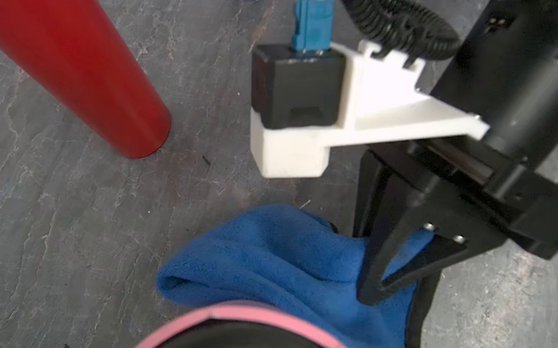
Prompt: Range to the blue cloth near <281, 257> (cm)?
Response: 21.6

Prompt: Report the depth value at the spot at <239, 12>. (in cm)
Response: 37.3

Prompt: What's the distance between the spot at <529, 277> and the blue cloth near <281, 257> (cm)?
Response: 19.6

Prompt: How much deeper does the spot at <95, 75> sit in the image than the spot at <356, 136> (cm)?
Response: 8.3

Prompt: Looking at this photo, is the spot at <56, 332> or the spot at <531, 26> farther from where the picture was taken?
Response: spot at <56, 332>

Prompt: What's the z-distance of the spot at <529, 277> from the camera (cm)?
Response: 27.8

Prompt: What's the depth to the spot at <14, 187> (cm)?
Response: 32.3

